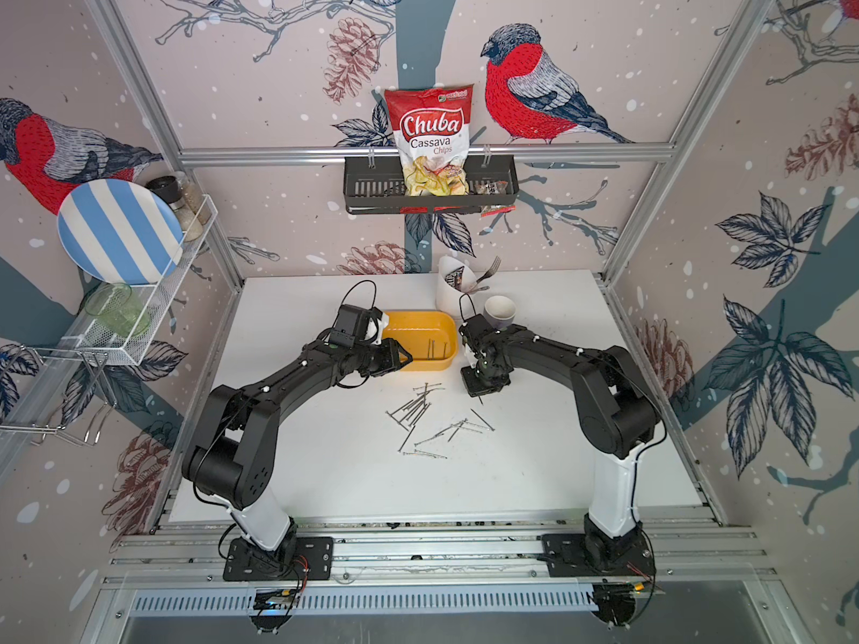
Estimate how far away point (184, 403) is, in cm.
100.2
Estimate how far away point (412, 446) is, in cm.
89.7
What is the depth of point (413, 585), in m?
0.729
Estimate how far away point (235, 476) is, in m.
0.464
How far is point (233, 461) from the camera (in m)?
0.466
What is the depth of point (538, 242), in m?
1.210
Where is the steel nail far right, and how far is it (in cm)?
(471, 409), 95.2 cm
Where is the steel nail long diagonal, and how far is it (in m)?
(451, 426), 0.925 m
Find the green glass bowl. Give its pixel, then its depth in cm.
(111, 306), 70.2 cm
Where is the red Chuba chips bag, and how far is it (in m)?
(430, 126), 0.815 m
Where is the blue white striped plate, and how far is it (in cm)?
(120, 231), 73.8 cm
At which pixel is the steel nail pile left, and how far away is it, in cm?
(407, 416), 94.2 cm
